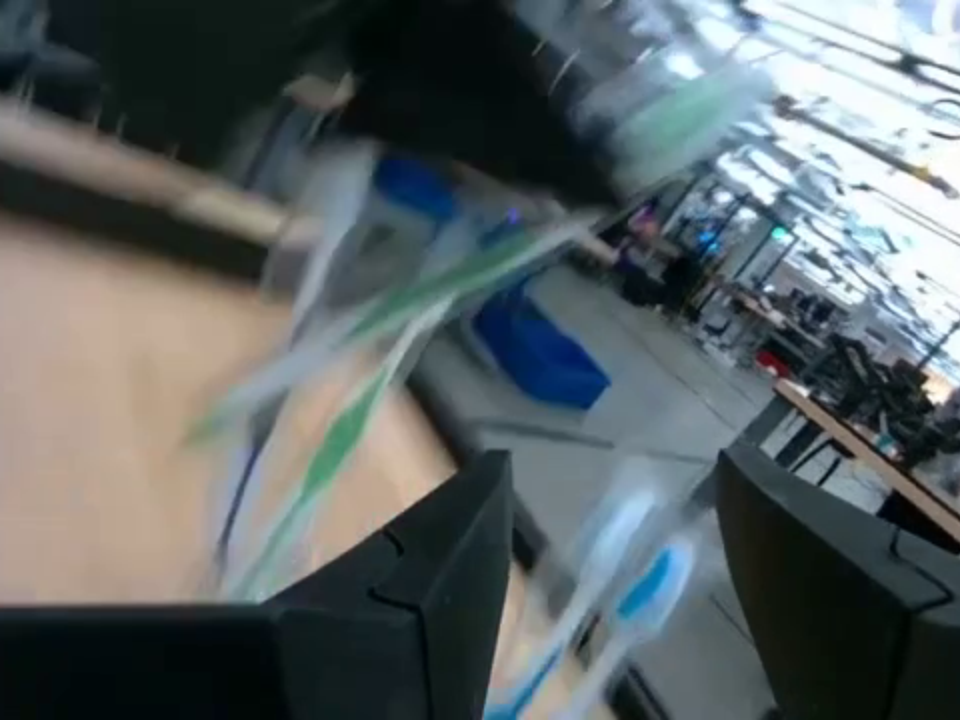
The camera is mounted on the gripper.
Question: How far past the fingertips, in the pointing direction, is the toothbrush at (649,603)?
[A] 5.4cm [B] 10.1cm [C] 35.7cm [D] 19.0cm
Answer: A

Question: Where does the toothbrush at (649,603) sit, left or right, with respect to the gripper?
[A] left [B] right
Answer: B

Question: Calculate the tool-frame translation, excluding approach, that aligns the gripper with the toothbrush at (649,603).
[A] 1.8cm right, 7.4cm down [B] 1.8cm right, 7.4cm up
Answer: A

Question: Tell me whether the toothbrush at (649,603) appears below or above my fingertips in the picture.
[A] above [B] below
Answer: B

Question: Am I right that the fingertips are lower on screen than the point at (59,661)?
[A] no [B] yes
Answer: A

